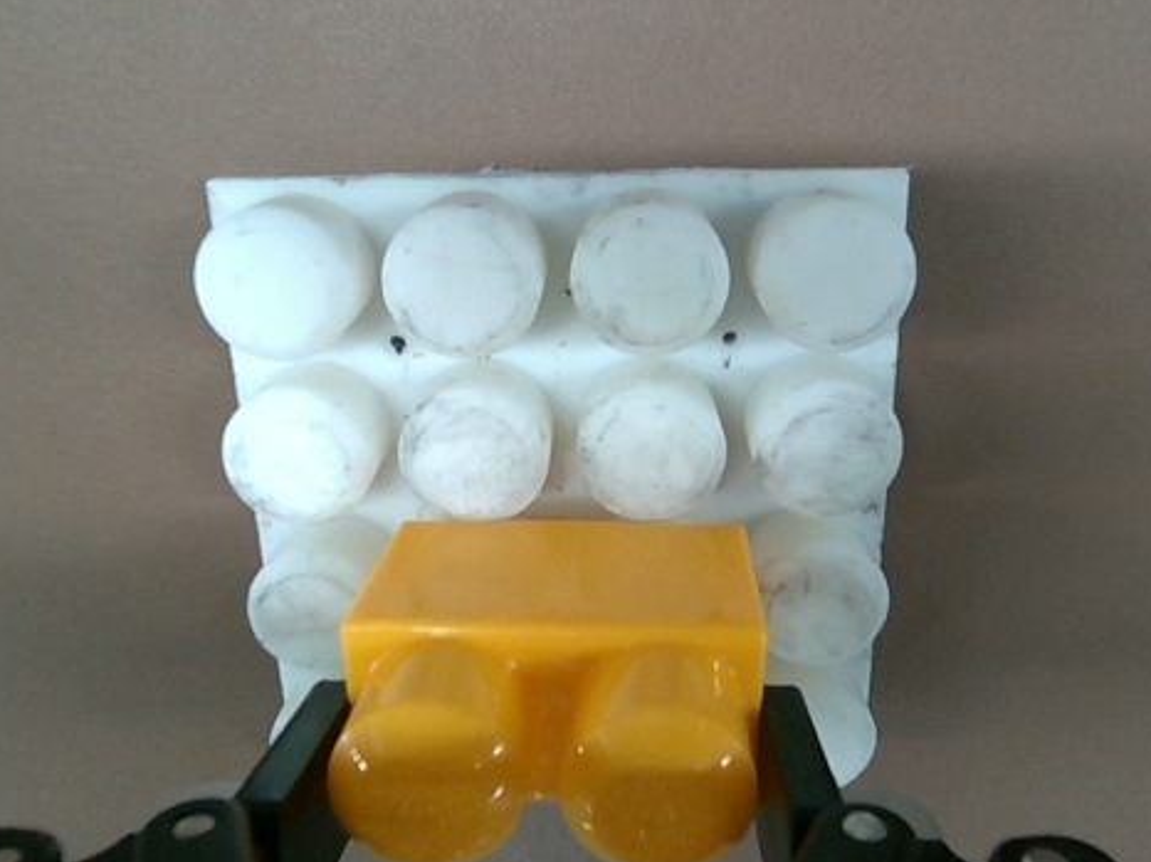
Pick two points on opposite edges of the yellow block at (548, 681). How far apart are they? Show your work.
Real size ≈ 4.7 cm
Endpoints: (546, 799), (552, 520)
Size in the image = sqrt((552 - 546)^2 + (799 - 520)^2) = 279 px
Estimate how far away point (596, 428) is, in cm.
16.6
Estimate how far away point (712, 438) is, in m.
0.165
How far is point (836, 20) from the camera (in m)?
0.170
